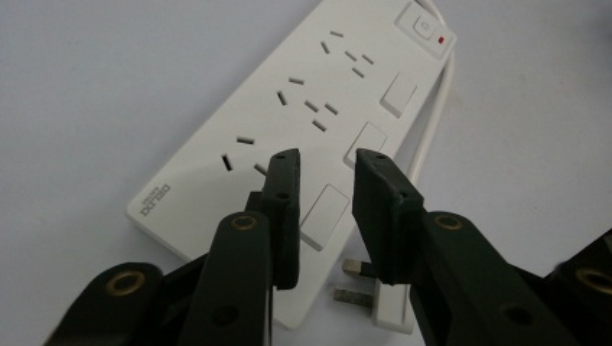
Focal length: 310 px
> How far is the spot at pixel column 171, row 240 from me, looking through this camera?
Relative to the camera, the spot at pixel column 171, row 240 sits at a depth of 12.6 cm.
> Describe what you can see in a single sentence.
A white power strip with its cord and plug lies on a pale surface, with the dark jaws of my gripper in front of it.
> What depth would a depth sensor at the camera report for the spot at pixel column 468, row 211?
In this image, the depth of the spot at pixel column 468, row 211 is roughly 21.1 cm.
> I'd like the distance from the camera to the plug at column 387, row 306.
Seen from the camera, the plug at column 387, row 306 lies at a depth of 15.2 cm.
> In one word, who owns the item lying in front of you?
Unknown
> i need the depth for the strip at column 303, row 108
Seen from the camera, the strip at column 303, row 108 lies at a depth of 16.3 cm.
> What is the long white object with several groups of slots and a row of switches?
A power strip
